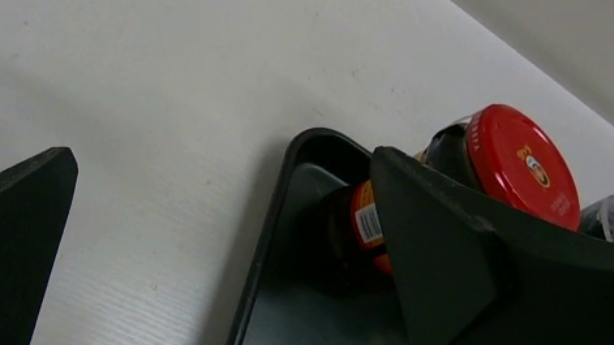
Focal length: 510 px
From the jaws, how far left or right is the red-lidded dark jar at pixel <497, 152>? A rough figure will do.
Looks like 5 inches to the right.
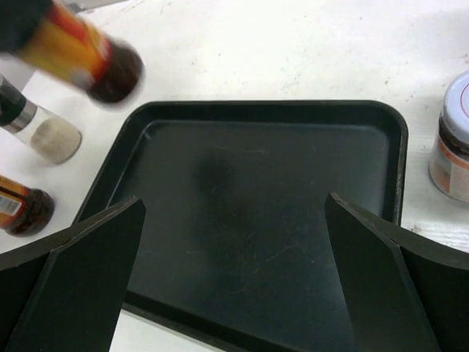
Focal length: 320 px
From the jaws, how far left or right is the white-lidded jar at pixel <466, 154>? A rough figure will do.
Looks like 6 inches to the right.
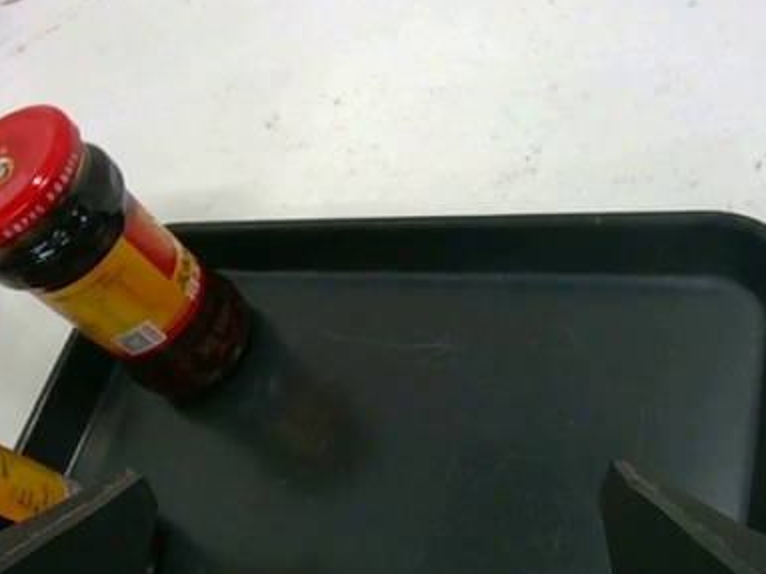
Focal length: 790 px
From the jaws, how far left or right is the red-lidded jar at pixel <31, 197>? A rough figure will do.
Looks like 5 inches to the left.
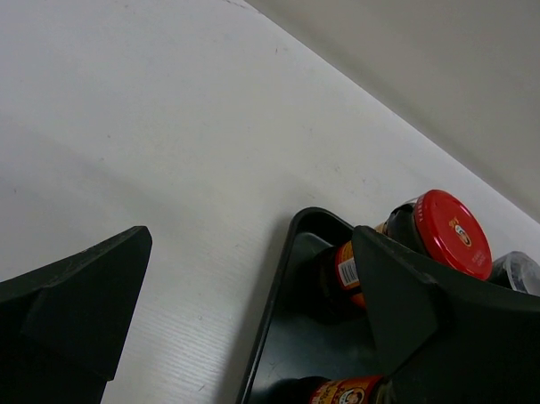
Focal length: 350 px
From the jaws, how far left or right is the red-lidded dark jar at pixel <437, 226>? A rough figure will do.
Looks like 5 inches to the right.
